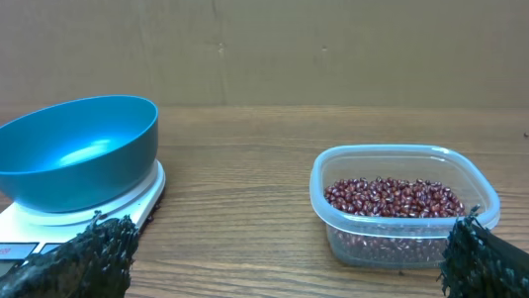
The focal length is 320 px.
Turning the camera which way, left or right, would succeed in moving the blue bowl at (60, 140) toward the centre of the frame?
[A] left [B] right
[A]

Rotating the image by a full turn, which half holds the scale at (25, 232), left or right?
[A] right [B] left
[B]

